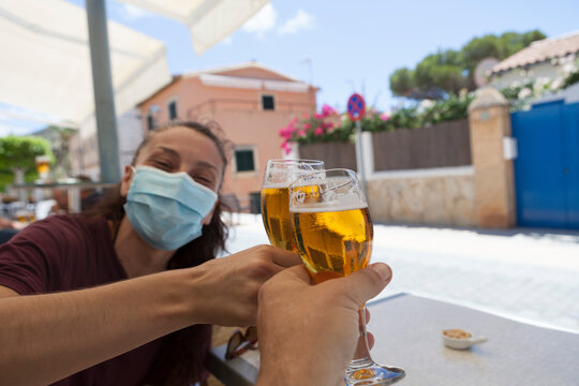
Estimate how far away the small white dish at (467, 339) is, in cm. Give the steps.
Endpoints: (441, 339), (487, 339)
True size ≈ 12.5 cm
Apparent size = 487 - 441 = 46 px
Focal length ≈ 380 px
Distance from the camera = focal length · true size / apparent size = 380 · 12.5 / 46 = 103.3 cm
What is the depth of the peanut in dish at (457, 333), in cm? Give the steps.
Endpoints: (442, 333), (471, 333)
True size ≈ 8.4 cm
Apparent size = 471 - 442 = 29 px
Distance from the camera = focal length · true size / apparent size = 380 · 8.4 / 29 = 110.1 cm
